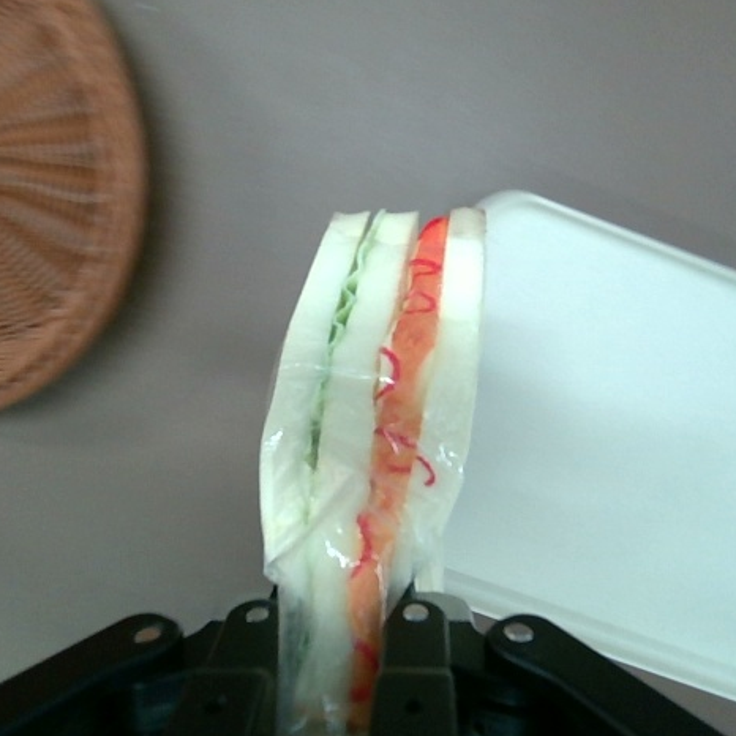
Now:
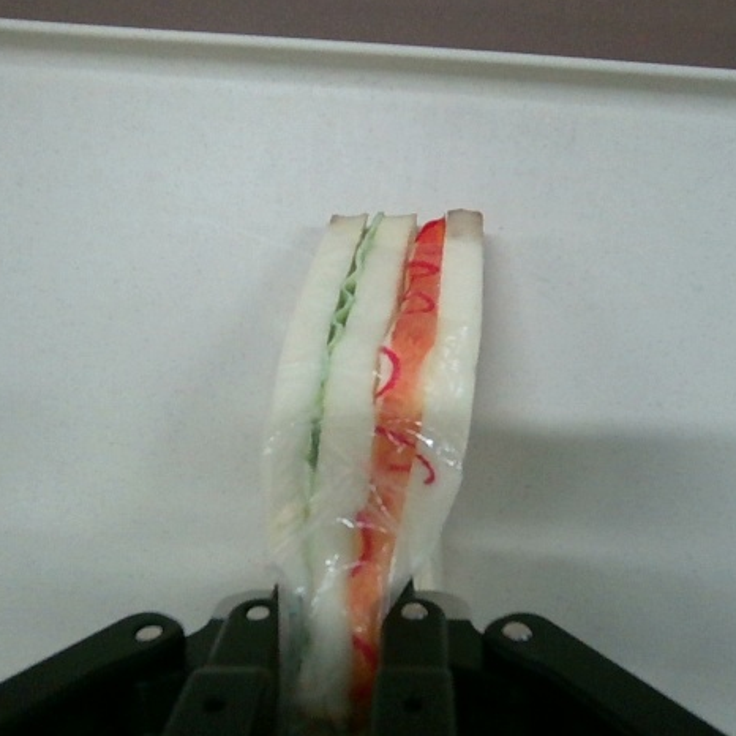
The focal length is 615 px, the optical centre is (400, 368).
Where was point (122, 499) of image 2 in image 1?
[523, 453]
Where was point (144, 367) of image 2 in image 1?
[559, 390]
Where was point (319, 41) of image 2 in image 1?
[712, 255]
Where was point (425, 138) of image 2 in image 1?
out of view
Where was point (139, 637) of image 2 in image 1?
on the gripper
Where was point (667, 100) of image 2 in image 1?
out of view
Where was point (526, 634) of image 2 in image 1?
on the gripper
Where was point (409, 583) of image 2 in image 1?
on the gripper
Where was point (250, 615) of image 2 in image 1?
on the gripper
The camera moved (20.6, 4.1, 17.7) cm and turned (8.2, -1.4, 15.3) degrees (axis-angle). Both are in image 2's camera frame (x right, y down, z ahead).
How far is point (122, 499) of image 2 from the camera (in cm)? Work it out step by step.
Match in image 1: (523, 453)
Lens distortion: small
With the camera's turn undone = (523, 453) rotated by (-8.2, 1.4, -15.3) degrees = (573, 506)
Disparity in x = 573 - 122 = 451 px
Pixels from centre = 573 - 400 = 173 px
Depth = (focal length × move right - pixels from centre × move ahead) / disparity = (615 × 20.6 - 173 × 17.7) / 451 = (12669 - 3062.1) / 451 = 9606.9 / 451 = 21.3 cm
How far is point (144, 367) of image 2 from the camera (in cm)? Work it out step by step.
Match in image 1: (559, 390)
Lens distortion: small
With the camera's turn undone = (559, 390) rotated by (-8.2, 1.4, -15.3) degrees = (589, 433)
Disparity in x = 589 - 144 = 445 px
Pixels from centre = 589 - 400 = 189 px
Depth = (focal length × move right - pixels from centre × move ahead) / disparity = (615 × 20.6 - 189 × 17.7) / 445 = (12669 - 3345.3) / 445 = 9323.7 / 445 = 21.0 cm
